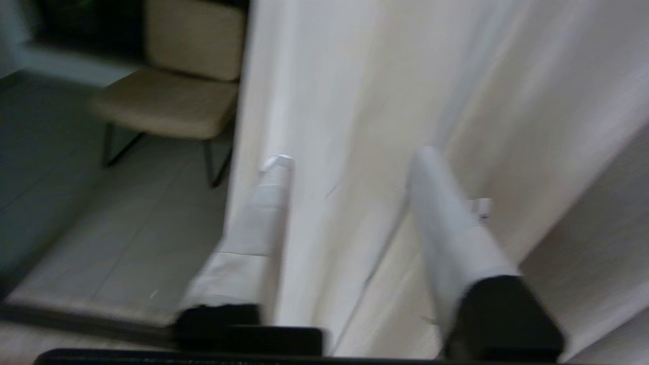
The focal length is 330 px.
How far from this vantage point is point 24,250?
1.30 meters

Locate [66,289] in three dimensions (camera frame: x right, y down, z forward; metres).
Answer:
(-0.992, 0.390, 1.224)

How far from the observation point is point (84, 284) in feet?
4.09

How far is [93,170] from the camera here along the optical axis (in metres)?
1.64

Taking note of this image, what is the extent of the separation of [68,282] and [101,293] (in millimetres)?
142

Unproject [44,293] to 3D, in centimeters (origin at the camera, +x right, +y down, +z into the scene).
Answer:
(-105.4, 39.9, 120.0)

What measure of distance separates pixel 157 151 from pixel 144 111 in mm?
398

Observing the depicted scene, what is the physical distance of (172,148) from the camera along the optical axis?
1840 mm

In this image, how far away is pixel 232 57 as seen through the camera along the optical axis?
1719 mm

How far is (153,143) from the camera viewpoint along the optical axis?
1845 millimetres

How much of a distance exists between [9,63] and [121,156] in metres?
1.07

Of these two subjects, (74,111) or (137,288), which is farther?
(74,111)

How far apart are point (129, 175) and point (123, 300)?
0.69 meters

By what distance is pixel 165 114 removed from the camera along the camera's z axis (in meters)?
1.47

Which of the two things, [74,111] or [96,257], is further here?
[74,111]

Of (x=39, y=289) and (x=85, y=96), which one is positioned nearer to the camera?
(x=39, y=289)

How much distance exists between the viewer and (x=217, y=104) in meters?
1.59

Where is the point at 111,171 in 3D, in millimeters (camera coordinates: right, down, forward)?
(-1107, -81, 1654)

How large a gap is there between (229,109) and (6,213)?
1063 millimetres

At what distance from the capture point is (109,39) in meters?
2.00

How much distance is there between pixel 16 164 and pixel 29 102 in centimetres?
56.3
